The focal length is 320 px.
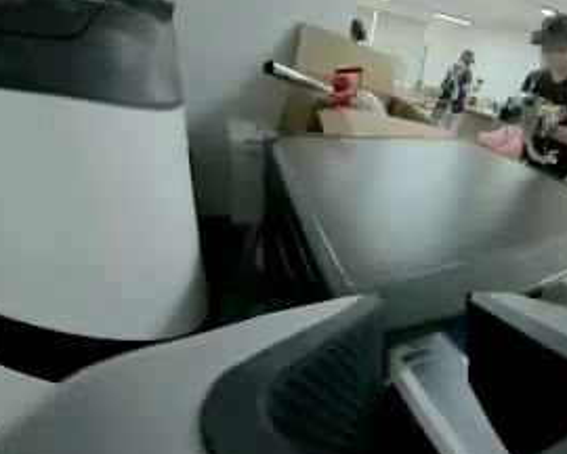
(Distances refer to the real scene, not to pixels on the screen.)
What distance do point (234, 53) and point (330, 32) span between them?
485mm

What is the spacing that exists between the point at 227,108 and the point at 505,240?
4.813ft

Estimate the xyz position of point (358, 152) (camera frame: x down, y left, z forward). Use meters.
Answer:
(-0.148, -0.143, 0.621)

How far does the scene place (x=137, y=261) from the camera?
0.361 meters

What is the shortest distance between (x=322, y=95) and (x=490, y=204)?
71.8 cm

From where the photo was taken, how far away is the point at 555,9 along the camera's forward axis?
300.1cm

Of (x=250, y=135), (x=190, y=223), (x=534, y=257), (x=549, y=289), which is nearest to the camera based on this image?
(x=549, y=289)

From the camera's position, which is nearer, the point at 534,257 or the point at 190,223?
the point at 534,257

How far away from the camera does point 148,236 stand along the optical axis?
0.367m

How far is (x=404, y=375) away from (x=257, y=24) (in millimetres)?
1544

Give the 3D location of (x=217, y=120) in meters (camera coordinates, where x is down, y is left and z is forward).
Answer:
(-0.497, 0.342, 1.582)

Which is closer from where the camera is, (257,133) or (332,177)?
(332,177)

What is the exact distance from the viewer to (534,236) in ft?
1.114

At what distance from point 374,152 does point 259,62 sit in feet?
3.596

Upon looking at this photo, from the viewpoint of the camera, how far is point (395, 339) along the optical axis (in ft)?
0.833

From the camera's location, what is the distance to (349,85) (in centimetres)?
97.6

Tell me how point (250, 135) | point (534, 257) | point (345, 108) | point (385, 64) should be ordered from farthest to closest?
point (385, 64) > point (250, 135) > point (345, 108) > point (534, 257)

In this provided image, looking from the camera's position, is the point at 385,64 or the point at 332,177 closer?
the point at 332,177

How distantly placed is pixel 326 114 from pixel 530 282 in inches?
30.45

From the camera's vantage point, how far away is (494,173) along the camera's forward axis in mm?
549

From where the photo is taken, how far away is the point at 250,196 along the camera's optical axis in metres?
1.261

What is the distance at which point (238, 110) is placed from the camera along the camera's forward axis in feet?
5.166

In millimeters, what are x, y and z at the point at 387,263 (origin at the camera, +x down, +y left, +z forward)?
(40, -101, 318)
